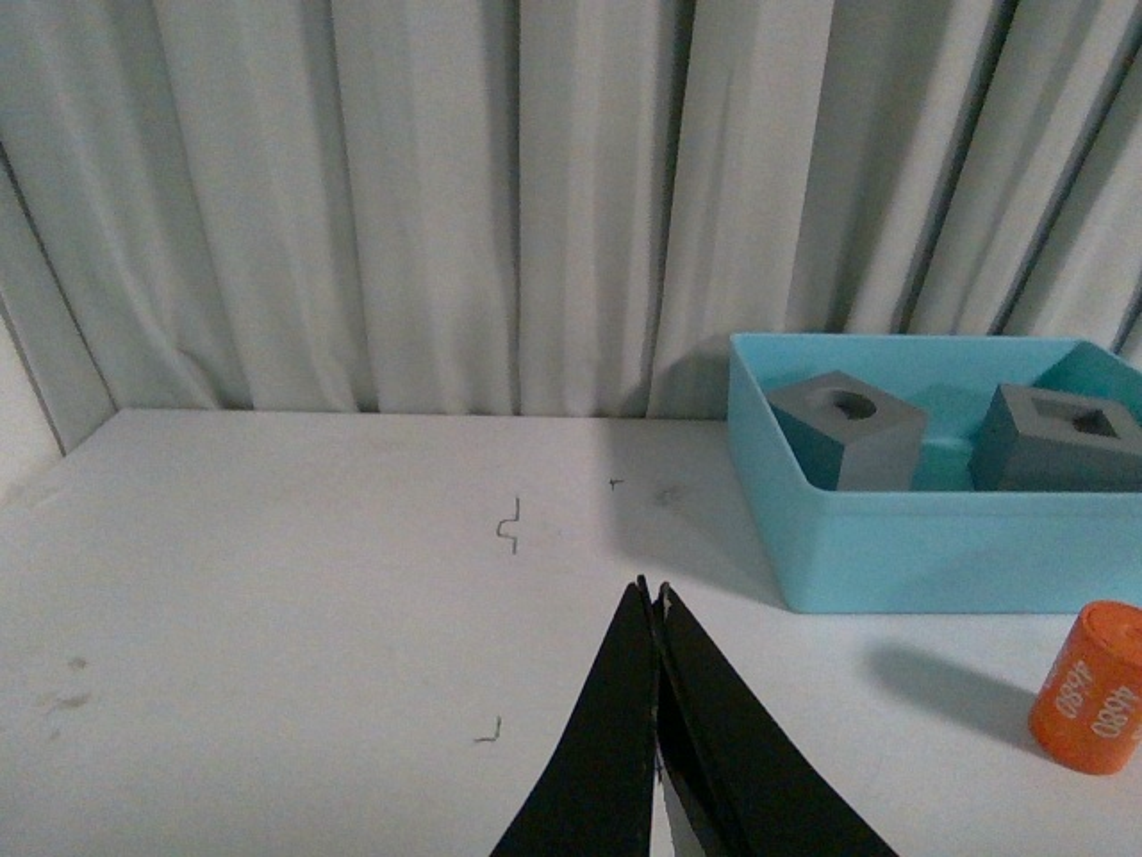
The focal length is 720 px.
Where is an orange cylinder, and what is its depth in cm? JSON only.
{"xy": [1089, 706], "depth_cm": 35.0}
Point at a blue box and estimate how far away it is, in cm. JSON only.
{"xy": [823, 561], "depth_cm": 43.3}
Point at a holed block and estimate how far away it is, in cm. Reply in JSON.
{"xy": [853, 438], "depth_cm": 48.8}
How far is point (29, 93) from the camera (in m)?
0.507
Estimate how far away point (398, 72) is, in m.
0.494
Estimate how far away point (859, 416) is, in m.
0.542
